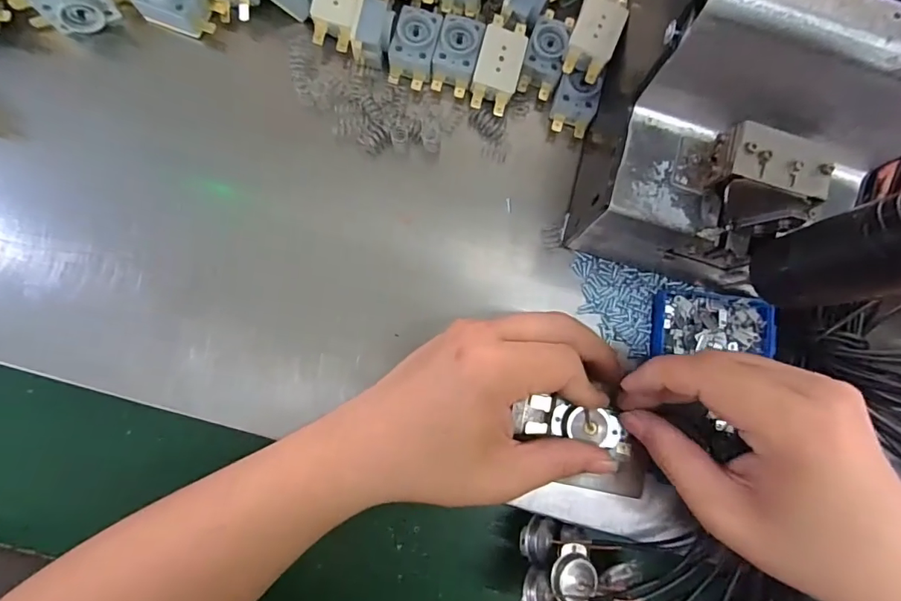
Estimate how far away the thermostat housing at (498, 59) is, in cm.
29.7
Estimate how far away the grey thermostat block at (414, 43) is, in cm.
29.6
